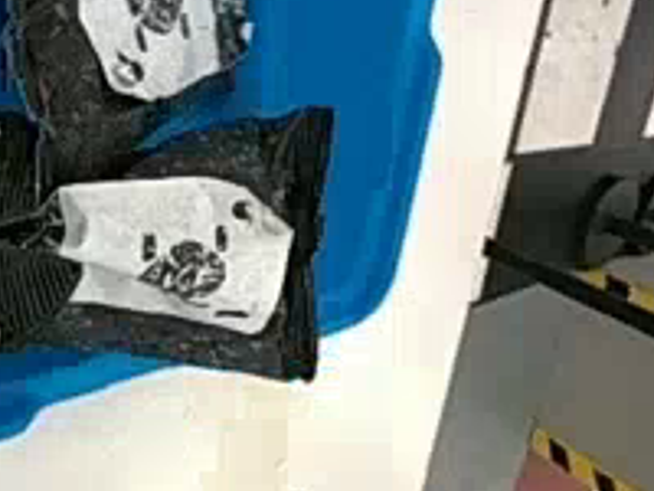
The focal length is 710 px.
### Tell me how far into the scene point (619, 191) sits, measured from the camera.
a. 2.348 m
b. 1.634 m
a. 2.348 m

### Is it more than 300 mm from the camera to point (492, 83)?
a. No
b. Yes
b. Yes

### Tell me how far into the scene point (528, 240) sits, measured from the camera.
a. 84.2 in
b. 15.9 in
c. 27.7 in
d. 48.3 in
a. 84.2 in

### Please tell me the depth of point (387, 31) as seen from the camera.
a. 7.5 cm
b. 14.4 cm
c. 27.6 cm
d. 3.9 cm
c. 27.6 cm

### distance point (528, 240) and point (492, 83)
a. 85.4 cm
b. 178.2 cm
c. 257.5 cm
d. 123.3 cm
b. 178.2 cm

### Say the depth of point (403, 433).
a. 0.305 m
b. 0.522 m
b. 0.522 m

